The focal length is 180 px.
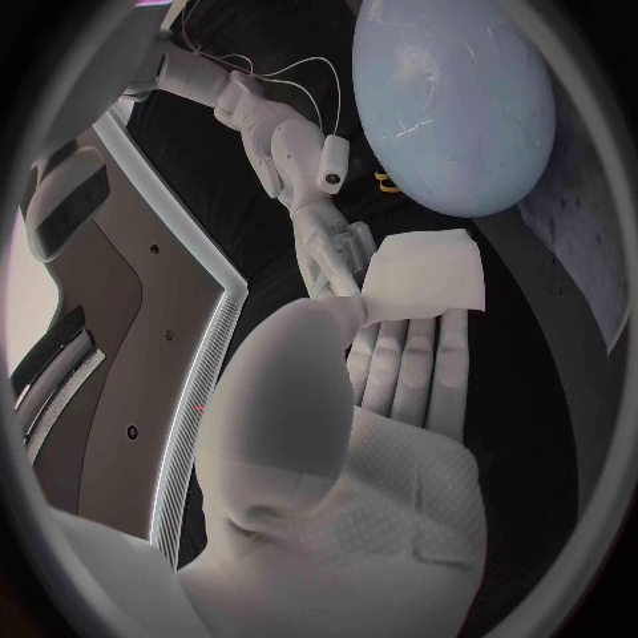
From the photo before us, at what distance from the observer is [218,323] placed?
135.9 cm

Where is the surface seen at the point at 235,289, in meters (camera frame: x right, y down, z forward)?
(-0.778, -0.220, 1.529)

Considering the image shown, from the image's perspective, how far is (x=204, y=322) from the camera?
4.147 feet

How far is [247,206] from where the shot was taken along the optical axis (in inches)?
44.33

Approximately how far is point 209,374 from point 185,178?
3.979ft

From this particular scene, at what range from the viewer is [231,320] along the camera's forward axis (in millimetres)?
1455

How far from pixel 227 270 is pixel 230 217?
16.08 inches

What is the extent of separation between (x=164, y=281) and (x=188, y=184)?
616mm

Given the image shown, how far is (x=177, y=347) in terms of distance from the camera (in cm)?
106.1

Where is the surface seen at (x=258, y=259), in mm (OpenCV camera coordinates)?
(-538, -408, 1461)

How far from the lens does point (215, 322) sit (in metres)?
1.339

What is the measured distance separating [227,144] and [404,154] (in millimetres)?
1229

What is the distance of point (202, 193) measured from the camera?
1.060m

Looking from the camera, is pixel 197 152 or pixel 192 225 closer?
pixel 197 152

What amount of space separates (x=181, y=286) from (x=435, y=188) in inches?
61.70

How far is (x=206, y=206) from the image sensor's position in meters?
1.141

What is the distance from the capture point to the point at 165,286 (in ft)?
3.416

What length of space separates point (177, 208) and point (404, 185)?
5.372 feet

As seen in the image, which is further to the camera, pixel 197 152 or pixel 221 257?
pixel 221 257

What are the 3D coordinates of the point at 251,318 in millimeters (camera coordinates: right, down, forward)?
(-532, -6, 1324)

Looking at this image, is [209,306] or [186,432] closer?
[186,432]
